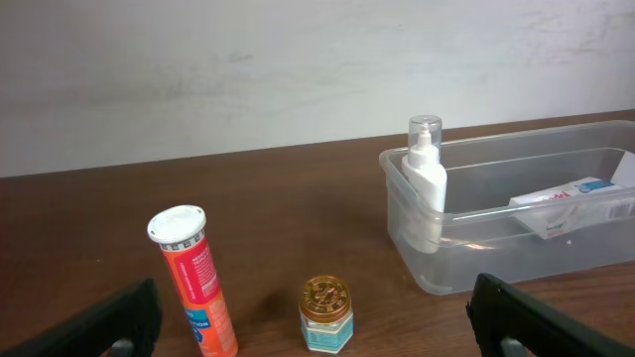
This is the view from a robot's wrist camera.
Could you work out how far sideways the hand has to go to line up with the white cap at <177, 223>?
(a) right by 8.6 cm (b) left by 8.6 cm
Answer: b
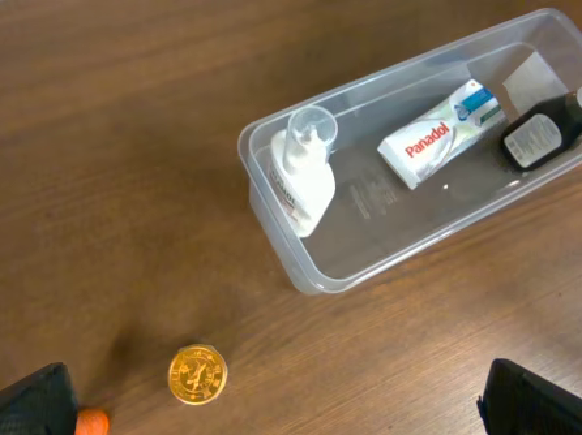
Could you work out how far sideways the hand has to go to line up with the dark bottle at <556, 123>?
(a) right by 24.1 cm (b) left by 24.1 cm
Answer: a
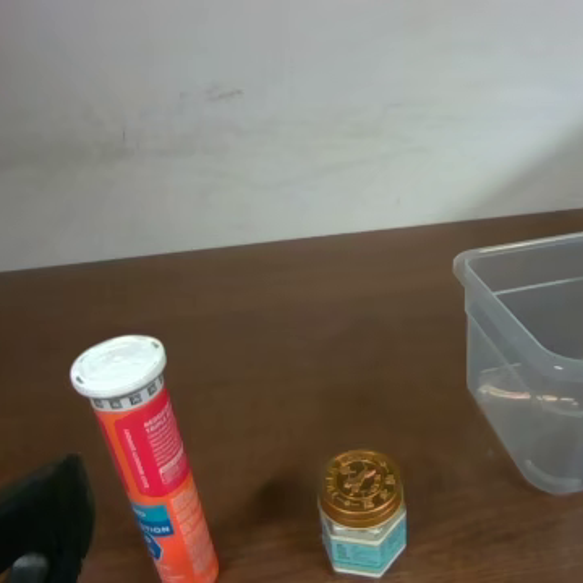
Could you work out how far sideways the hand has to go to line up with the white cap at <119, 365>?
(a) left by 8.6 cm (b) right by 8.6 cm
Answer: a
